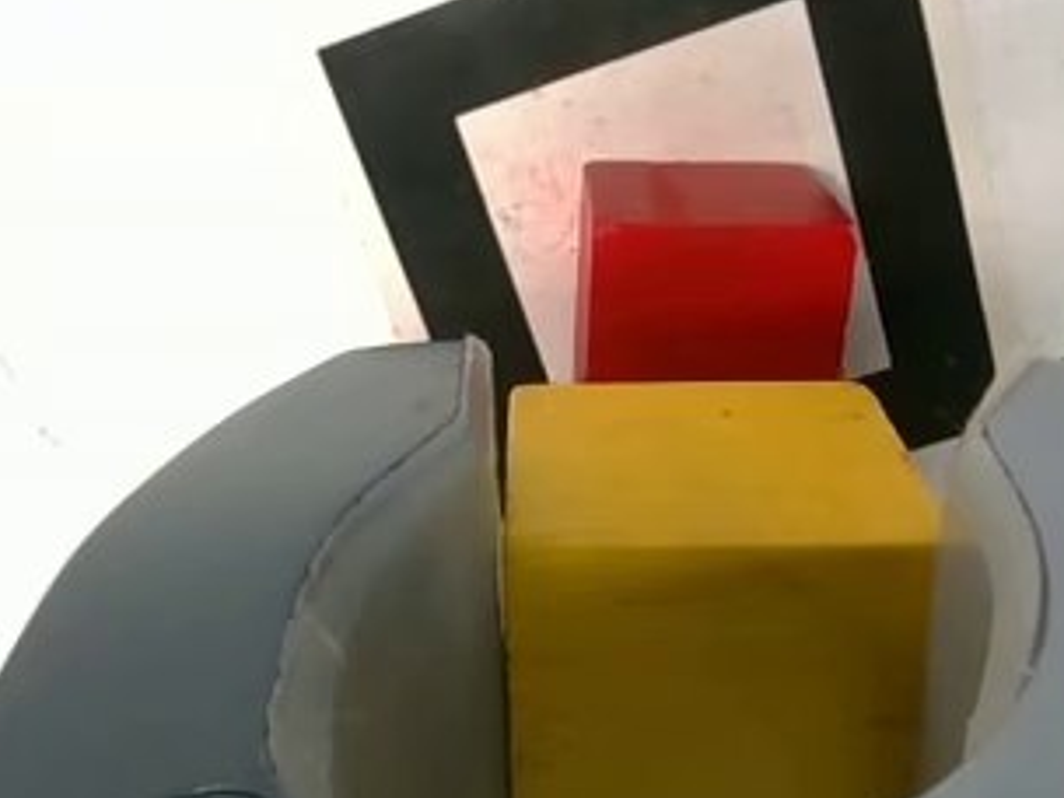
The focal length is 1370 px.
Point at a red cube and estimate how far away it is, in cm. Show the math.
Position in the image: (715, 267)
Opposite edges: (579, 271), (855, 271)
Size in pixels = 855 - 579 = 276 px
Physical size ≈ 4.1 cm
Distance from the camera = focal length · physical size / size in pixels = 1370 · 4.1 / 276 = 20.4 cm
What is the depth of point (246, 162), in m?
0.238
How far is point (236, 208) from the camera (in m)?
0.242
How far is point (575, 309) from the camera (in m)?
0.247
